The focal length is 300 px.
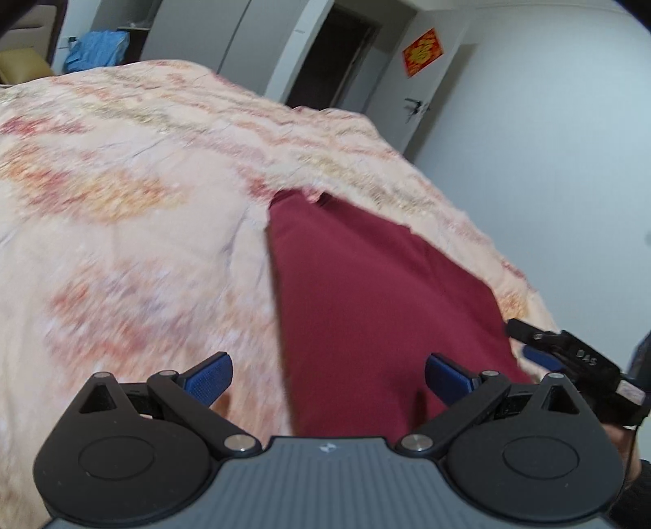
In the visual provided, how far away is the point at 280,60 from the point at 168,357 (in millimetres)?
2991

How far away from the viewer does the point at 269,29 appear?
6.570 feet

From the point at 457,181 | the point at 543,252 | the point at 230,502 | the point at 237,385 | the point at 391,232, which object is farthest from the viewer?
the point at 457,181

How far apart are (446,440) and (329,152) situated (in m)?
0.754

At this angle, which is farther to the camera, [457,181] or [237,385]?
[457,181]

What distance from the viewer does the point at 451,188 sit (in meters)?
2.143

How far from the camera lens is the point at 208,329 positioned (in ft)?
0.615

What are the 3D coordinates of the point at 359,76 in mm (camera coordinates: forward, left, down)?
(3422, -424, -2782)

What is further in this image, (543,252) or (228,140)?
(543,252)

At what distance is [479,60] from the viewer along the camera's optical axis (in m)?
1.867

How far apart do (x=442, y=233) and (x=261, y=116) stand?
70.8cm

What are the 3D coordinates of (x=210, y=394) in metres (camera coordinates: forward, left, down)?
(0.113, 0.049, 0.047)

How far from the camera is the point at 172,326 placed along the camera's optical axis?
17.4cm

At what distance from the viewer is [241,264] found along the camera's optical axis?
0.837ft

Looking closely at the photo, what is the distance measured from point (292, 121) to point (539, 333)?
3.330 feet

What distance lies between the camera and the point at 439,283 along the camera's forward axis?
0.971ft

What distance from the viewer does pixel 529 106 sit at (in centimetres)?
145.5
